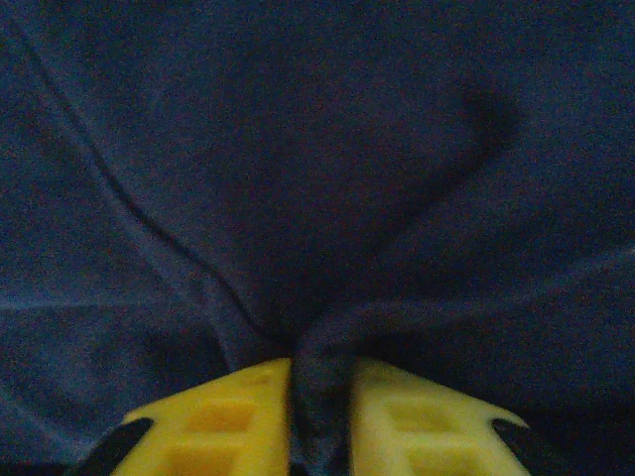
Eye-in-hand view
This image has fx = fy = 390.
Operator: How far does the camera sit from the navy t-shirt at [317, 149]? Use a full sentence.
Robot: In camera coordinates, the navy t-shirt at [317, 149] has a depth of 2.9in.
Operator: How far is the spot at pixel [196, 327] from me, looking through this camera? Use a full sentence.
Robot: The z-distance from the camera to the spot at pixel [196, 327] is 3.7in.
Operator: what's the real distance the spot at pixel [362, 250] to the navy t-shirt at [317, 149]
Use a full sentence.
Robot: The actual distance between the spot at pixel [362, 250] and the navy t-shirt at [317, 149] is close to 0.9in.
